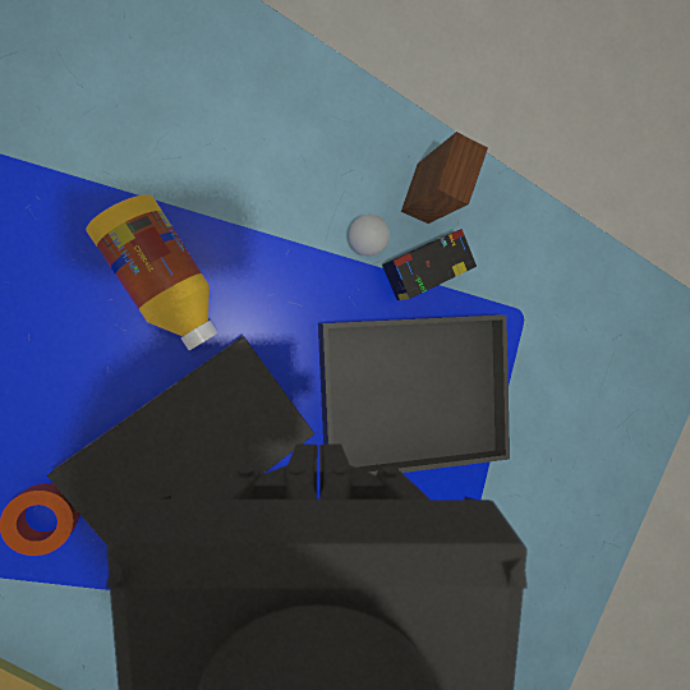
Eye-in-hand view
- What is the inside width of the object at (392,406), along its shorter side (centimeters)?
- 14.4 centimetres.
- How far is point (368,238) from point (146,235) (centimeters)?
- 19.6 centimetres.
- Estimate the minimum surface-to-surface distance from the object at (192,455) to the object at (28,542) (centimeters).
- 0.8 centimetres.
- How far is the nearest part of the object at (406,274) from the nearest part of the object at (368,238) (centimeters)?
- 1.2 centimetres.
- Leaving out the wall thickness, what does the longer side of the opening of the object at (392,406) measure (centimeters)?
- 18.8 centimetres.
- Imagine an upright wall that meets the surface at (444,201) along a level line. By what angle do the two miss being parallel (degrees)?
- 1°.
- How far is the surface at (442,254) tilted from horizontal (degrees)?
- 0°.
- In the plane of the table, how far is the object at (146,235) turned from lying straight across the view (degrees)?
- 58°.
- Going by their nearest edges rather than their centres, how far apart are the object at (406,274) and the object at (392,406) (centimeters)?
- 2.0 centimetres.
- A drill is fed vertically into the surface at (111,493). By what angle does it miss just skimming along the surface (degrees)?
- 90°.
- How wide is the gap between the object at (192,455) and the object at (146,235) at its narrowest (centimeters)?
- 1.6 centimetres.
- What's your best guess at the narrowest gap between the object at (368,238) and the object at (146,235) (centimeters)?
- 14.1 centimetres.
